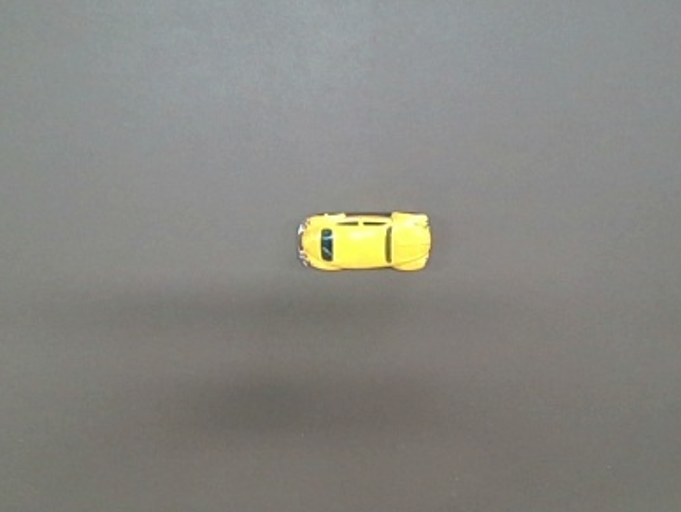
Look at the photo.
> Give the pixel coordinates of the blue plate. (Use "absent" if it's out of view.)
absent
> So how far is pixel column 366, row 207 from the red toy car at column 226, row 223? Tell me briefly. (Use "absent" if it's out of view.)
absent
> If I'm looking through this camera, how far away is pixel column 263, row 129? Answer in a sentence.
The photo places pixel column 263, row 129 at a depth of 22.1 inches.
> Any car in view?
Yep.
